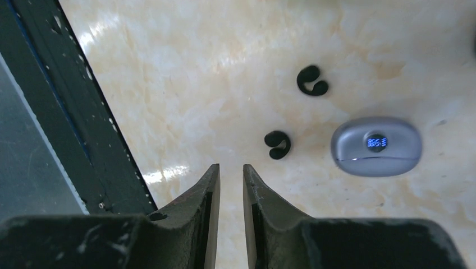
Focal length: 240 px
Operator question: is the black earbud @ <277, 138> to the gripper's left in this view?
no

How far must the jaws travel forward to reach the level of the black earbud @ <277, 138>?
Estimated 2.4 in.

